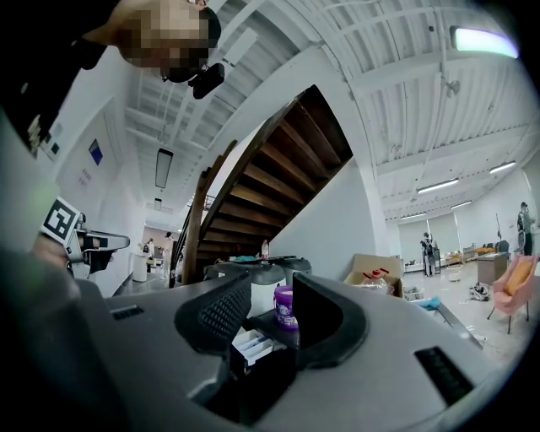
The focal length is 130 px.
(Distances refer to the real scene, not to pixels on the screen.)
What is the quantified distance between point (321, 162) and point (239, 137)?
1.086m

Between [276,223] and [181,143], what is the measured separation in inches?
75.11

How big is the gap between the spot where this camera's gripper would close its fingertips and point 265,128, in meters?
1.216

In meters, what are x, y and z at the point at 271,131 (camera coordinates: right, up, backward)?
(0.009, 0.701, -0.994)

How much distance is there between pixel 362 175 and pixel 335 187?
442 millimetres

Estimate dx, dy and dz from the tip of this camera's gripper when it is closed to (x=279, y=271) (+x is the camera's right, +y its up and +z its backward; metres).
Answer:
(0.085, -0.430, -0.884)

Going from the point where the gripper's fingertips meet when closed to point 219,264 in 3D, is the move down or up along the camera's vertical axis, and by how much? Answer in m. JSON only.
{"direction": "down", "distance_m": 0.390}

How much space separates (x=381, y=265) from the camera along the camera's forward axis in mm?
1110

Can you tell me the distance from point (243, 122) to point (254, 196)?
31.73 inches

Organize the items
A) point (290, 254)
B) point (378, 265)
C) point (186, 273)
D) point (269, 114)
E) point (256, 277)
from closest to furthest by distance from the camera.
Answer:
1. point (256, 277)
2. point (269, 114)
3. point (378, 265)
4. point (186, 273)
5. point (290, 254)

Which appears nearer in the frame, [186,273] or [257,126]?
[257,126]

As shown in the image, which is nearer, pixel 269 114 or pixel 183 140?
pixel 269 114

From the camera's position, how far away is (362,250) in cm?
136.8

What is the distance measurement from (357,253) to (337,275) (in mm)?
385

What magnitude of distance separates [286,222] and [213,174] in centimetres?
135.2

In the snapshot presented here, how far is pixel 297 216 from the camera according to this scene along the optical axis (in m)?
2.062

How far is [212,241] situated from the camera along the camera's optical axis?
6.144ft

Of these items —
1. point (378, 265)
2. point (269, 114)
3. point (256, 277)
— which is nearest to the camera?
point (256, 277)

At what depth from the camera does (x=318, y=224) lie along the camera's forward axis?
1810 mm

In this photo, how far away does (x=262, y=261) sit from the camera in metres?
1.098

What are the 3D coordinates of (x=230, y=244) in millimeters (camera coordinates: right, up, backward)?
(-682, -551, -2119)

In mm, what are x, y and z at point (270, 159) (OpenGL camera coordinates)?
(2, 530, -1211)

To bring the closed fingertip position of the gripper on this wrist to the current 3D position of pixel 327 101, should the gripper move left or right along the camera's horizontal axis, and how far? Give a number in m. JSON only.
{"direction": "right", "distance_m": 0.494}

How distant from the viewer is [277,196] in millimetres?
1702

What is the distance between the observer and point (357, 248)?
4.631 feet

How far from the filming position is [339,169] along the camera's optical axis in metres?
1.680
